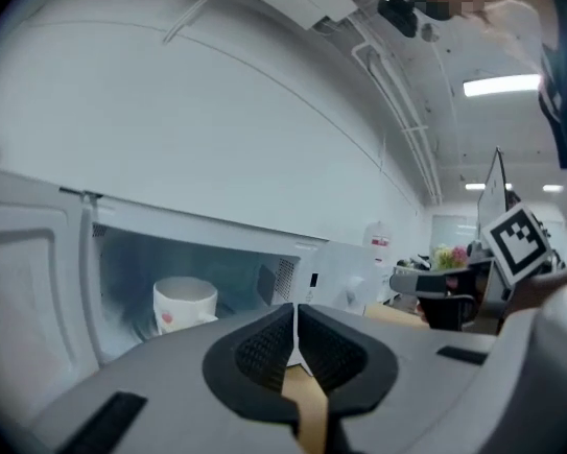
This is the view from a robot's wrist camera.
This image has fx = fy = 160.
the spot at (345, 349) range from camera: 6.1 cm
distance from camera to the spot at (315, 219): 128.2 cm
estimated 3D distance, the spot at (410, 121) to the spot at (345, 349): 277.5 cm
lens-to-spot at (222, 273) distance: 44.0 cm
